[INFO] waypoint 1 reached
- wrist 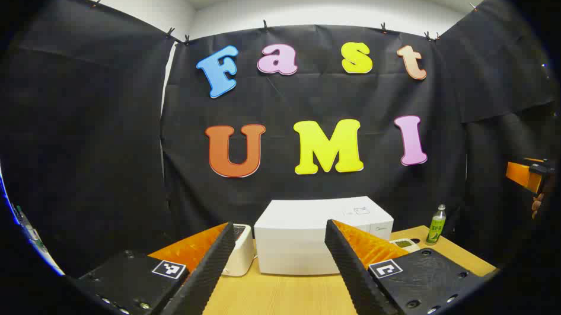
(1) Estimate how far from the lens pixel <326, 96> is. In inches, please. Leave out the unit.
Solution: 35.4
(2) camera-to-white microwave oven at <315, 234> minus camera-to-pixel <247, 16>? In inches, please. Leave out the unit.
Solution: -34.1
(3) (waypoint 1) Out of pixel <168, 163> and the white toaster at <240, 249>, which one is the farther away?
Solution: pixel <168, 163>
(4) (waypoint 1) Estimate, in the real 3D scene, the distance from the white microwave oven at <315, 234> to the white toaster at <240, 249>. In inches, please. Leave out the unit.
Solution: 9.1
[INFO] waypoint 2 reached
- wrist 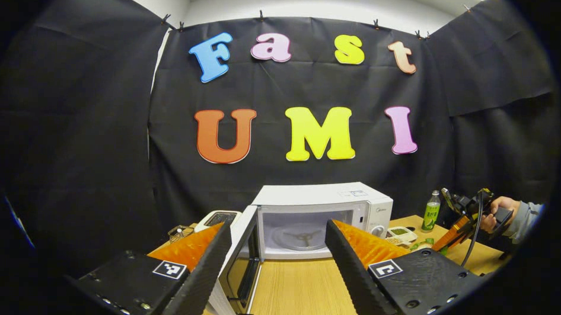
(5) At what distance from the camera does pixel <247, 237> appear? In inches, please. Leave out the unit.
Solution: 14.1
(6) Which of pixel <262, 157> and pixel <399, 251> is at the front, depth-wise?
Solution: pixel <399, 251>
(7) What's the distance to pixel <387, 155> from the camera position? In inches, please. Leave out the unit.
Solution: 33.2
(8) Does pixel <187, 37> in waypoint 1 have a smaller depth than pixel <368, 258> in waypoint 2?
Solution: No.
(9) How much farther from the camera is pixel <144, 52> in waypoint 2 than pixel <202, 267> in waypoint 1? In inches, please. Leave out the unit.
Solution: 22.5
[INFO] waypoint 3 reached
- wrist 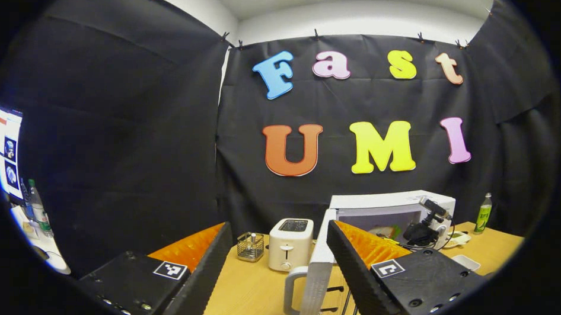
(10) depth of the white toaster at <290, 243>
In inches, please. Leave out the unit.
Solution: 18.4
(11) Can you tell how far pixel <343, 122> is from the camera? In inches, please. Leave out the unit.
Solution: 36.2
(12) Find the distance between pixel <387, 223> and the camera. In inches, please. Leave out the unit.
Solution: 18.6
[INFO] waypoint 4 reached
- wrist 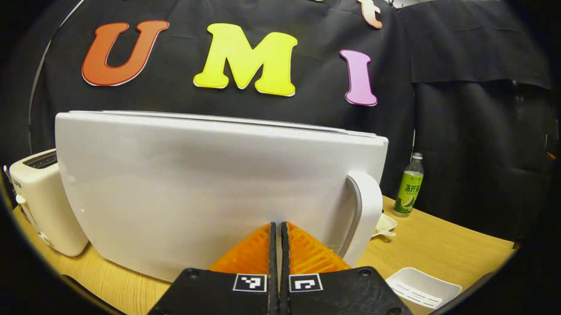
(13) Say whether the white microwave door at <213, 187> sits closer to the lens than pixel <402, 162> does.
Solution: Yes.
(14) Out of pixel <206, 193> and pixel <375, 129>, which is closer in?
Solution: pixel <206, 193>
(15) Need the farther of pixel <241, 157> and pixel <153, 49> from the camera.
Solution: pixel <153, 49>
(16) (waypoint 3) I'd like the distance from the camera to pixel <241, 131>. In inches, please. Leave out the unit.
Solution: 39.2
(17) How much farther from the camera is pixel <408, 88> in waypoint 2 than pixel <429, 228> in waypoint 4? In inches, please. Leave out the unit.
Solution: 18.8
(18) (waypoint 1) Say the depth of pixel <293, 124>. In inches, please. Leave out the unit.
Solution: 35.9
